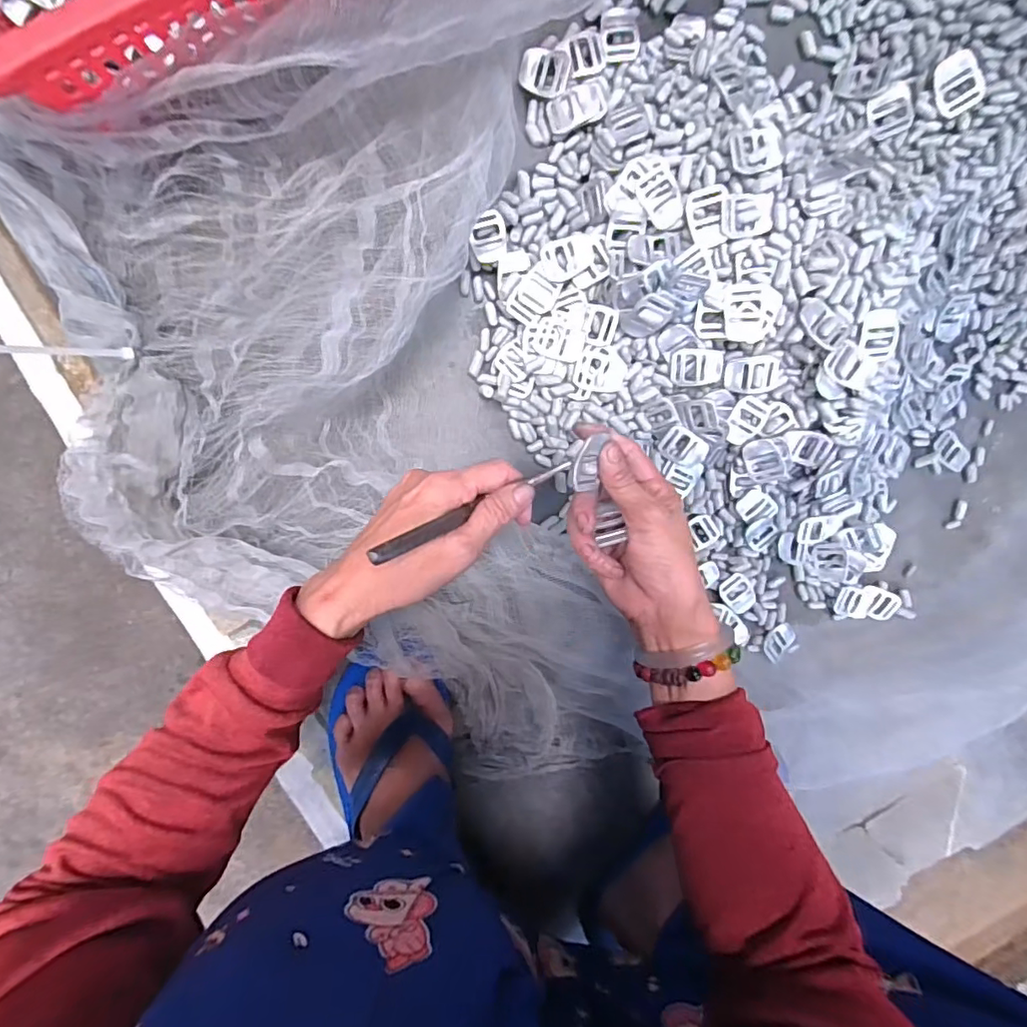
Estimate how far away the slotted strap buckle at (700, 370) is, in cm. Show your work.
Edge pixels: (670, 367), (723, 367)
Actual size ~ 4.3 cm
Size in the image = 723 - 670 = 53 px
Focal length ~ 540 px
Depth = focal length * actual size / size in the image = 540 * 4.3 / 53 = 43.8 cm
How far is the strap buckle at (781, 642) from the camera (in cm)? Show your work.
Edge pixels: (764, 654), (794, 630)
Actual size ~ 3.7 cm
Size in the image = sqrt((794 - 764)**2 + (654 - 630)**2) = 38 px
Depth = focal length * actual size / size in the image = 540 * 3.7 / 38 = 52.6 cm
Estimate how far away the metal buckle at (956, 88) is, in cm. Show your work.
Edge pixels: (958, 50), (958, 116)
Actual size ~ 4.9 cm
Size in the image = 116 - 50 = 66 px
Depth = focal length * actual size / size in the image = 540 * 4.9 / 66 = 40.1 cm
